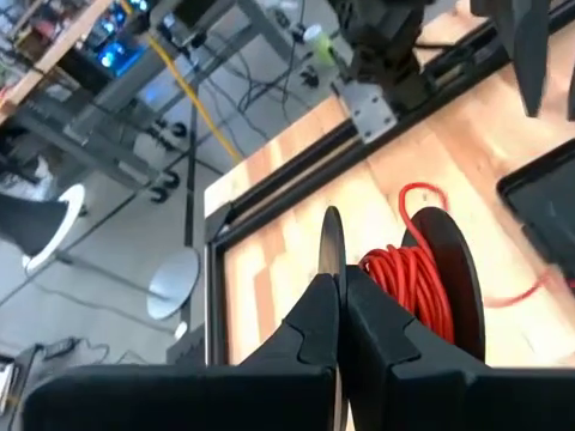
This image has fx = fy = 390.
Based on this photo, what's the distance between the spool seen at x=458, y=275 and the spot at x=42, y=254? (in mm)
1720 mm or so.

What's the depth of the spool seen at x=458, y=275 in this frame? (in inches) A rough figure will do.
Looks like 4 in.

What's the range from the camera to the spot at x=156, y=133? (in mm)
The camera is 2791 mm from the spot at x=156, y=133.

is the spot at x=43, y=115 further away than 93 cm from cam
yes

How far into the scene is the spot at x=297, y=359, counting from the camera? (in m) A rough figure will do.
I'd say 0.06 m.

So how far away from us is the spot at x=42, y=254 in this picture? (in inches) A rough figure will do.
Its depth is about 60 in.

